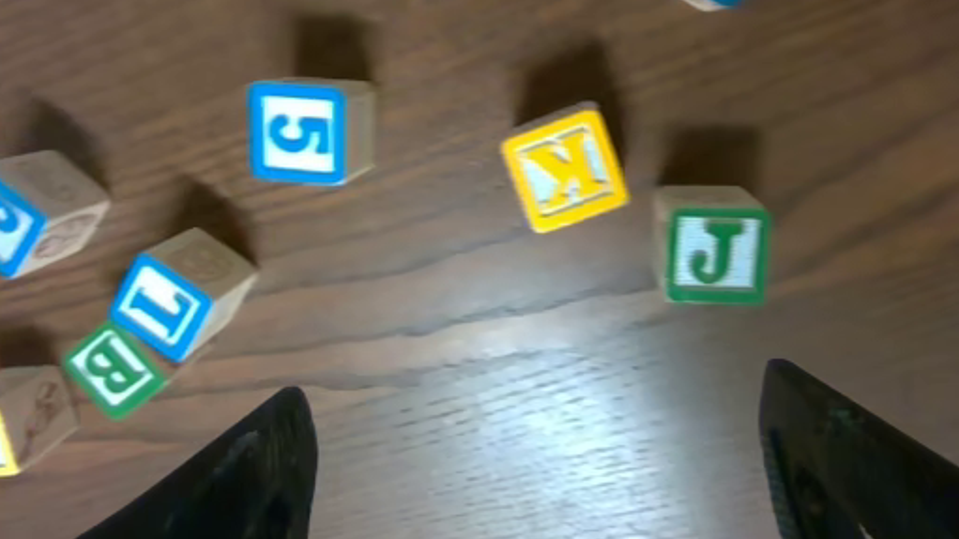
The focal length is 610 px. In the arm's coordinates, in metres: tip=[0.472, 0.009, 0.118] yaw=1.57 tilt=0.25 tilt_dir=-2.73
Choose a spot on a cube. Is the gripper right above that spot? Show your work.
Cube: pixel (29, 207)
Where the gripper would land: (555, 232)
Error right in the picture ≈ -0.174 m
Error up in the picture ≈ 0.012 m
Picture right, in the arm's axes = (cos(yaw), sin(yaw)) = (cos(1.57), sin(1.57)) = (0.001, 1.000)
Picture up, in the arm's axes = (-sin(yaw), cos(yaw)) = (-1.000, 0.001)
Move = error right × picture right + error up × picture up = -0.174 × (0.001, 1.000) + 0.012 × (-1.000, 0.001) = (-0.012, -0.174) m
Target = tip + move = (0.472, 0.009) + (-0.012, -0.174) = (0.460, -0.165) m
Distance to move = √((-0.012)² + (-0.174)²) = 0.174 m
Lined up (within 0.02 m)? 0.174 ≥ 0.02, so no
